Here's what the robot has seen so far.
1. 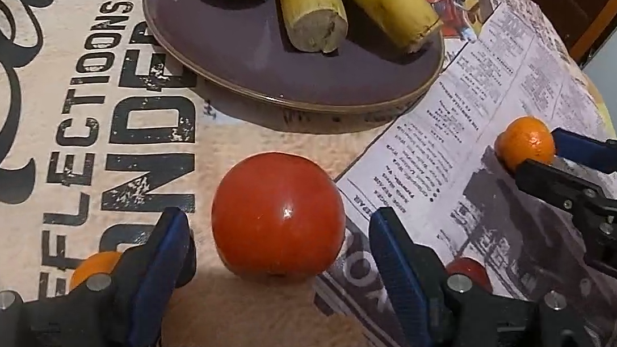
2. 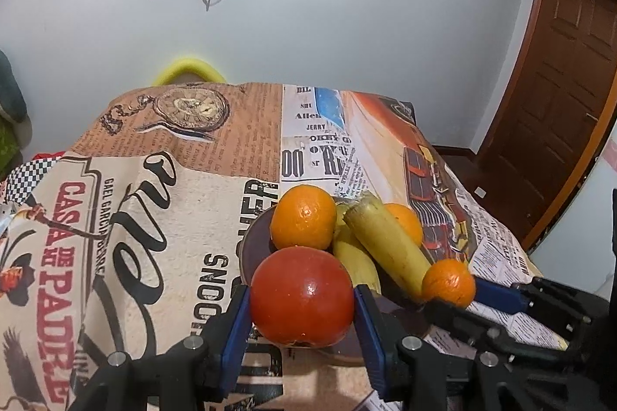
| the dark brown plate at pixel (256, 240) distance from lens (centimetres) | 24.2 |
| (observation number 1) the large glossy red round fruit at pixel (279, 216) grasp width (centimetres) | 4.5 |
